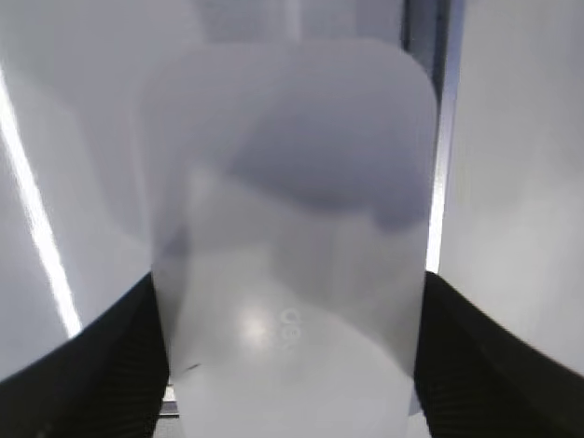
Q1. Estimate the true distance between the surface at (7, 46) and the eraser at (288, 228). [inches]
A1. 4.8 in

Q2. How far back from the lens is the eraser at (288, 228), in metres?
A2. 0.100 m

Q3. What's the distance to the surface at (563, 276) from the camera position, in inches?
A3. 7.9 in

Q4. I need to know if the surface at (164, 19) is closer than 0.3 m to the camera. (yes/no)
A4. yes

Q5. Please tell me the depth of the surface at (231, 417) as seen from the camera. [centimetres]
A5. 12.2 cm

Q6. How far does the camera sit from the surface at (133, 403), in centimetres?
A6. 9.0 cm

